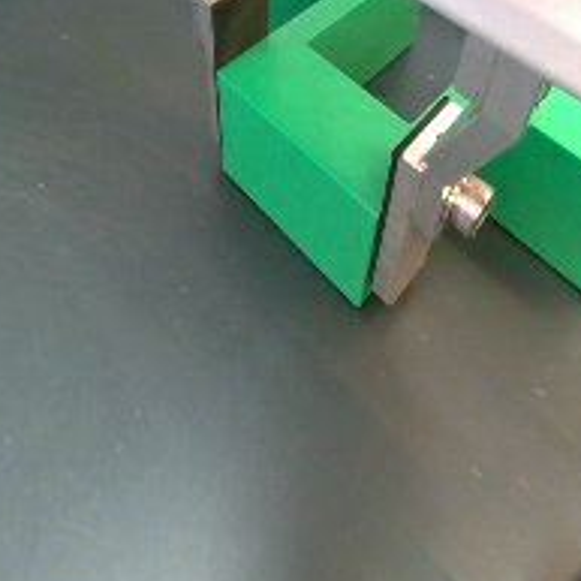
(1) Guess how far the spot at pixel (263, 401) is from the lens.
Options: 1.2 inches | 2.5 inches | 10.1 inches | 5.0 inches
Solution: 5.0 inches
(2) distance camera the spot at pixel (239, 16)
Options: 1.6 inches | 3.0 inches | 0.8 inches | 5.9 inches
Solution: 5.9 inches
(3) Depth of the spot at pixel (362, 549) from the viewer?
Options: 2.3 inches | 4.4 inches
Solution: 4.4 inches
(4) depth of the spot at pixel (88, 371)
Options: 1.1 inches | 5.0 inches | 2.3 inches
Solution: 5.0 inches
